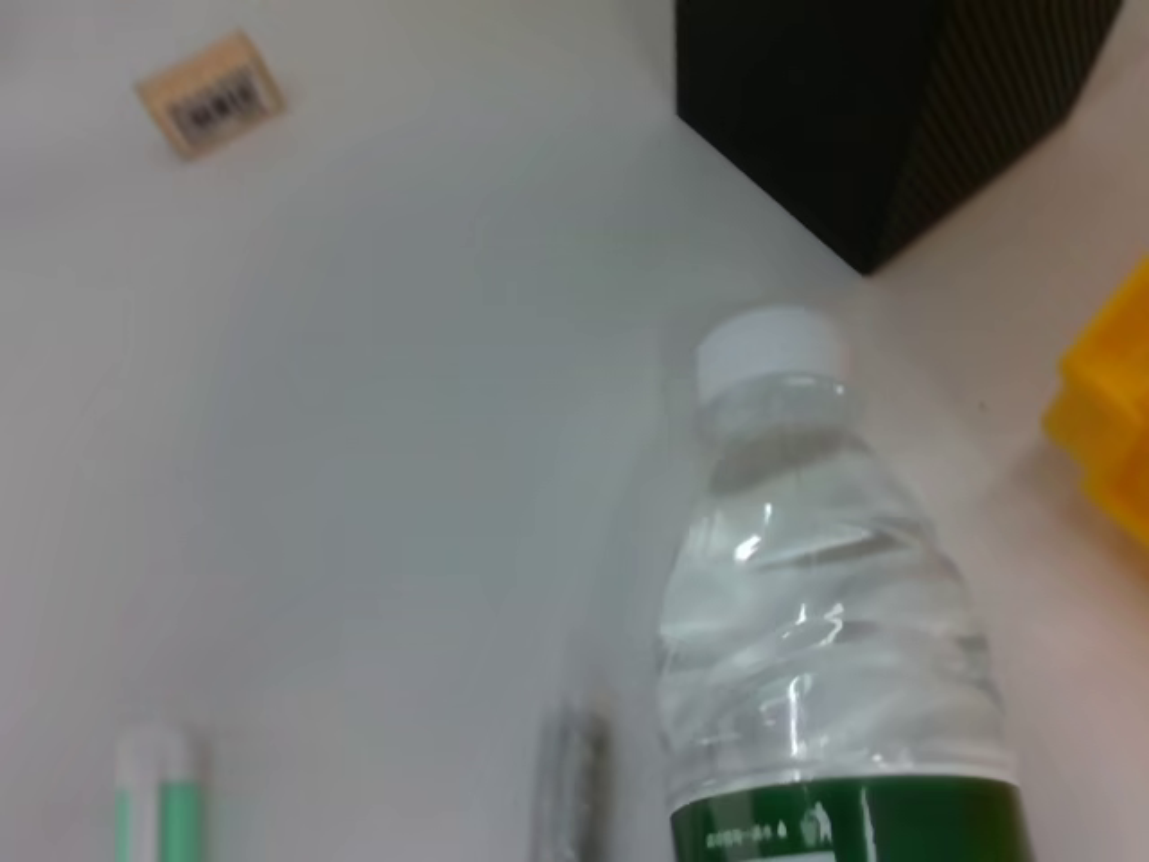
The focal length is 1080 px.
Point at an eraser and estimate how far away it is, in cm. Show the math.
Pixel: (212, 92)
Endpoints: (156, 126), (267, 67)
Size in pixels = √((267 − 156)² + (126 − 67)²) = 126 px
Physical size ≈ 3.2 cm
Distance from the camera = focal length × physical size ÷ size in pixels = 1080 × 3.2 ÷ 126 = 27.4 cm
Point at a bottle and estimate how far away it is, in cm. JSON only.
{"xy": [826, 629], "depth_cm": 16.9}
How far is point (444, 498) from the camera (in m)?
0.25
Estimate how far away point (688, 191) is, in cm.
27.5
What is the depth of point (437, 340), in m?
0.26
